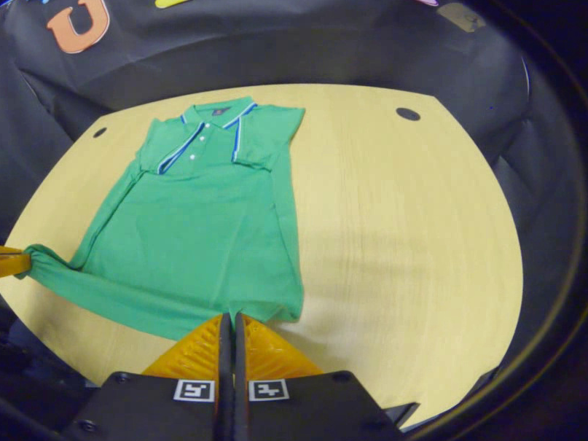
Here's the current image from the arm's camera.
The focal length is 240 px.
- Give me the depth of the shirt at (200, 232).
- 27.5 centimetres
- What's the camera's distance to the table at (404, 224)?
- 27.0 centimetres
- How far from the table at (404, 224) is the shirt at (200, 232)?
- 25.6 centimetres
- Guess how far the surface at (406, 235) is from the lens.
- 26.2 centimetres
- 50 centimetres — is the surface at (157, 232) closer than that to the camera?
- Yes
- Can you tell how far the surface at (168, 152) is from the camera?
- 36.7 centimetres
